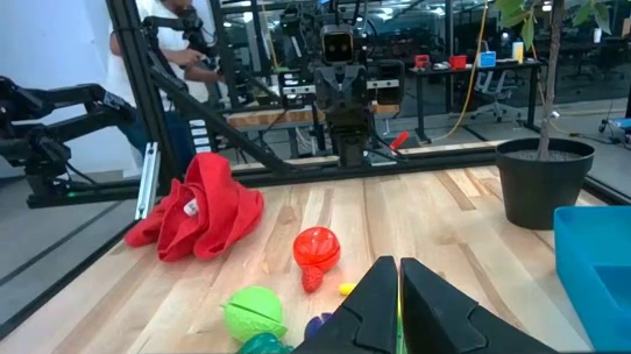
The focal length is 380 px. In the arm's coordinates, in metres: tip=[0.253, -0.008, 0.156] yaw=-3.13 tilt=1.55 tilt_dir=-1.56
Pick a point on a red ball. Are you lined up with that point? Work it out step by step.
Red ball: pixel (317, 248)
Where the gripper would land if lowered vertically: below the image
Error right in the image ≈ -0.081 m
Error up in the image ≈ 0.284 m
Image right, in the arm's axes = (cos(yaw), sin(yaw)) = (cos(-3.13), sin(-3.13)) = (-1.000, -0.012)
Image up, in the arm's axes = (-sin(yaw), cos(yaw)) = (0.012, -1.000)
Move = error right × image right + error up × image up = -0.081 × (-1.000, -0.012) + 0.284 × (0.012, -1.000) = (0.084, -0.283) m
New position = tip + move = (0.253, -0.008) + (0.084, -0.283) = (0.337, -0.291) m
Length of the move = √(0.084² + (-0.283)²) = 0.295 m
Lined up (within 0.02 m)? 0.295 ≥ 0.02, so no
